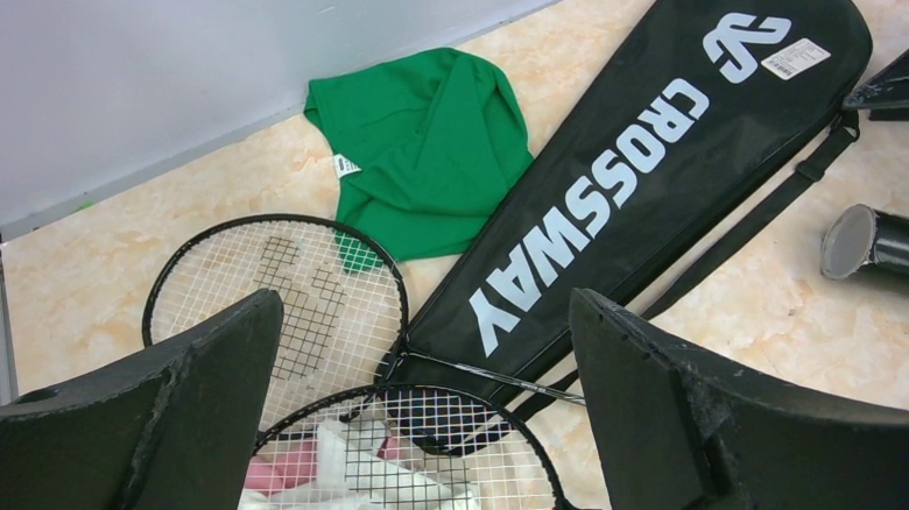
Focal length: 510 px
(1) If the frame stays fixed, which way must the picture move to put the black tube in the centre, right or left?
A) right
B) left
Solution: B)
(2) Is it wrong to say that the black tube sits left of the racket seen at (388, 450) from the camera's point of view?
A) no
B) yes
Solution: B)
